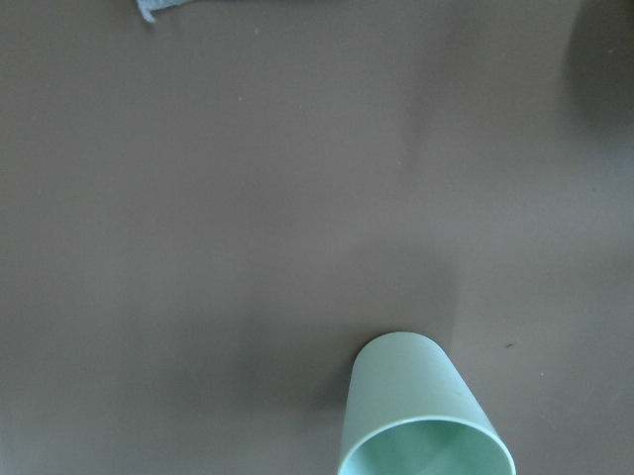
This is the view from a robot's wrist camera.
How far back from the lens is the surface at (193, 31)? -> ~21.7 centimeters
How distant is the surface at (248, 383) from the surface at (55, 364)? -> ~12.0 centimeters
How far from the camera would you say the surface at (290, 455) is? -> ~30.2 centimeters
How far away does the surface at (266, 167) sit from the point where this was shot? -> ~23.7 centimeters
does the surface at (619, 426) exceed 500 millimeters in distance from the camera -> no
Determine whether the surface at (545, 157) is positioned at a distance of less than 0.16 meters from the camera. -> no
